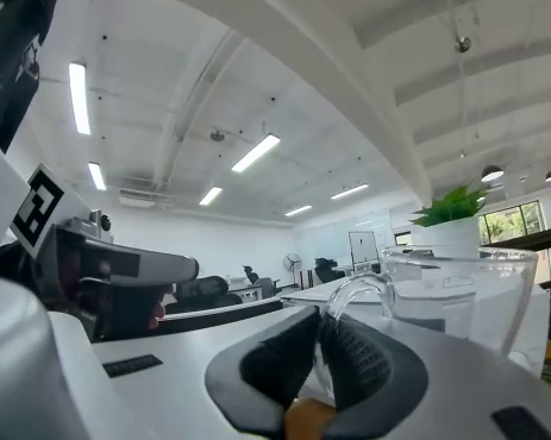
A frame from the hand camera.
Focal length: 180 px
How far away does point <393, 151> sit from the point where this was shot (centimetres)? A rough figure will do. 176 centimetres
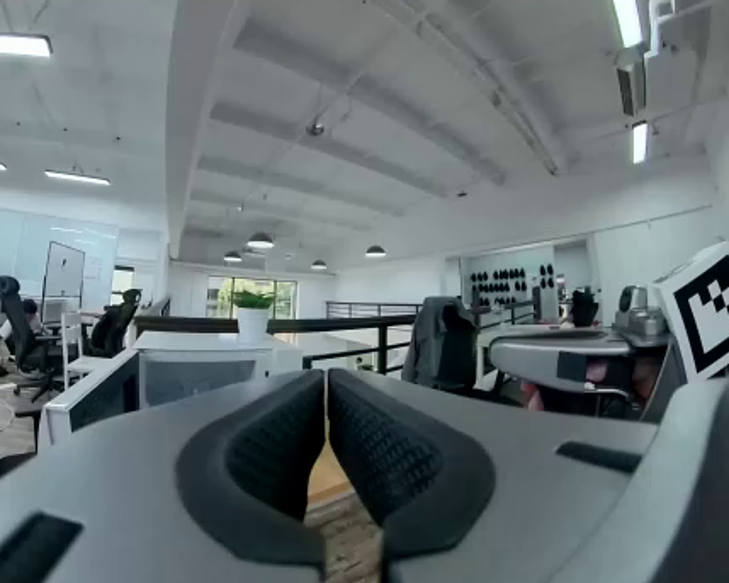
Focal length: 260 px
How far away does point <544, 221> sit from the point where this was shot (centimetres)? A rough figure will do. 553 centimetres
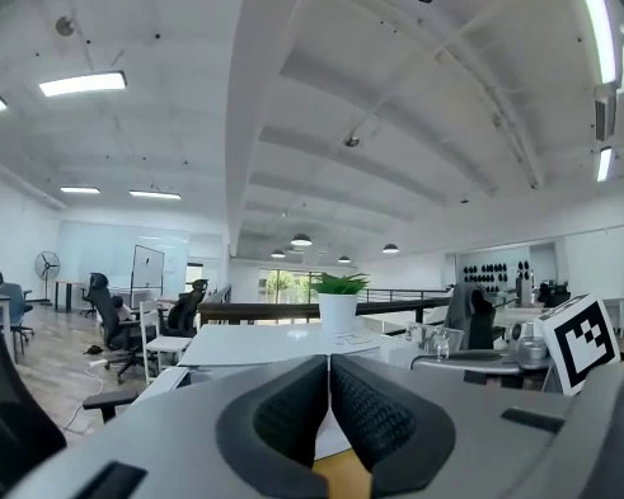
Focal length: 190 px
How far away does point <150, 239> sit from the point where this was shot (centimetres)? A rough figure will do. 478 centimetres
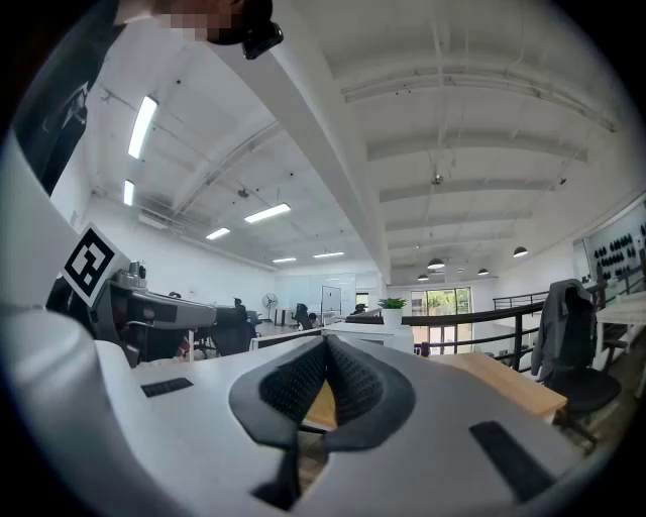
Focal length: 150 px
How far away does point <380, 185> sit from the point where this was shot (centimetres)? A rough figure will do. 350 centimetres
